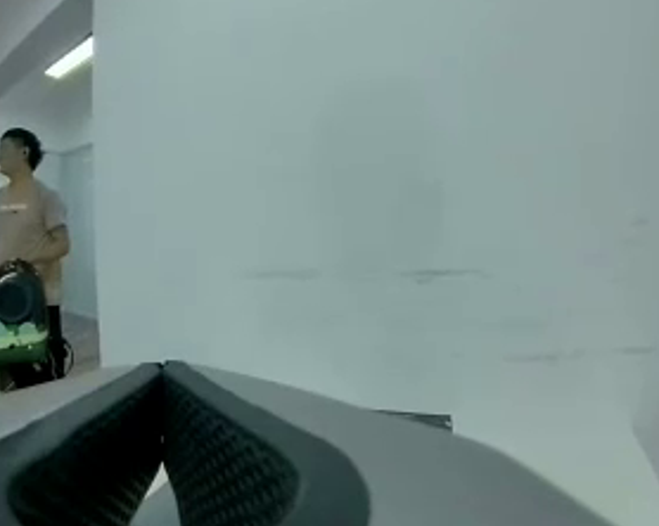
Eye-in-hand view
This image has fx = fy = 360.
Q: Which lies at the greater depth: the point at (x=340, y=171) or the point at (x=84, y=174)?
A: the point at (x=84, y=174)
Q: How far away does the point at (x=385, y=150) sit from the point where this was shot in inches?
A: 28 inches
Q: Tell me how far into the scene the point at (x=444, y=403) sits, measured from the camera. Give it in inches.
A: 29 inches
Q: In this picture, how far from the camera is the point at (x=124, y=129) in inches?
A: 37 inches
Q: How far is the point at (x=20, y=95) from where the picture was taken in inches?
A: 112 inches
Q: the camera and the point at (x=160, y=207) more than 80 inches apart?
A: no
